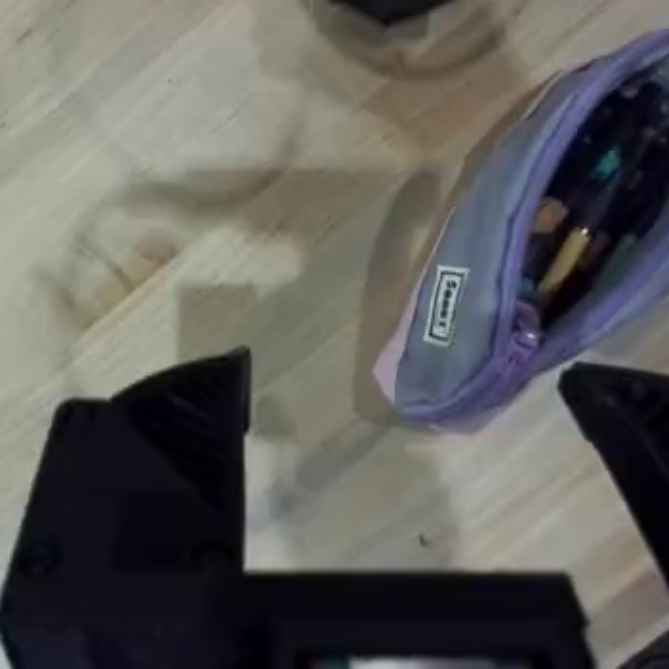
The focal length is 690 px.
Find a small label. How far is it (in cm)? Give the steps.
Location: (450, 275)
Edges: (438, 343), (453, 267)
Apparent size = √((453 - 438)² + (343 - 267)²) = 77 px
Actual size ≈ 3.8 cm
Depth = focal length × actual size / apparent size = 690 × 3.8 / 77 = 34.1 cm
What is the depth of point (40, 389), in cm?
40.6
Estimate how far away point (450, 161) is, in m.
0.394
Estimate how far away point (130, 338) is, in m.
0.403
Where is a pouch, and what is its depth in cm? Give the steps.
Location: (471, 345)
Edges: (488, 156), (646, 308)
Apparent size = √((646 - 488)² + (308 - 156)²) = 219 px
Actual size ≈ 10.3 cm
Depth = focal length × actual size / apparent size = 690 × 10.3 / 219 = 32.5 cm
